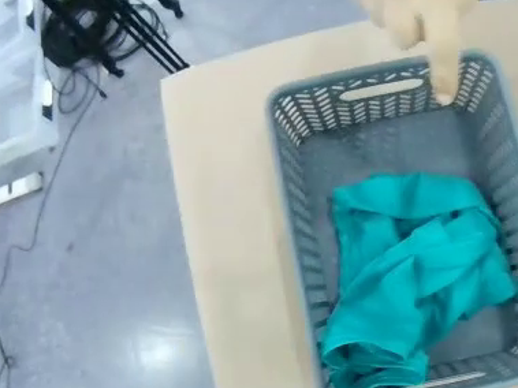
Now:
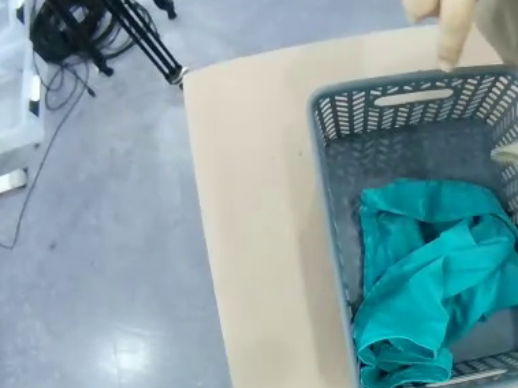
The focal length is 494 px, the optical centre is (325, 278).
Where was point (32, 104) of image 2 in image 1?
[44, 109]
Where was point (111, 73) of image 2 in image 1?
[121, 74]
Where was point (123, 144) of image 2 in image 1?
[136, 144]
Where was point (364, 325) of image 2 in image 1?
[329, 329]
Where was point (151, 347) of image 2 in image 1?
[169, 345]
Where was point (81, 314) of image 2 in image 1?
[99, 314]
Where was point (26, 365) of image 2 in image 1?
[48, 364]
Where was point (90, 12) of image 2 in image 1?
[99, 16]
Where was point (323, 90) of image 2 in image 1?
[281, 89]
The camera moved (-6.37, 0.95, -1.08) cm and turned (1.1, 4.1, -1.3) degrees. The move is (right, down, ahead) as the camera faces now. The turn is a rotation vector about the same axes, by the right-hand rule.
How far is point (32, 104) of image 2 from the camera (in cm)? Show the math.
Match in image 1: (44, 109)
Lens distortion: too large to triangulate
Depth by eye: about 139.4 cm
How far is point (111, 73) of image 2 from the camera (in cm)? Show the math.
Match in image 1: (121, 74)
Lens distortion: too large to triangulate
Depth by eye: about 148.8 cm
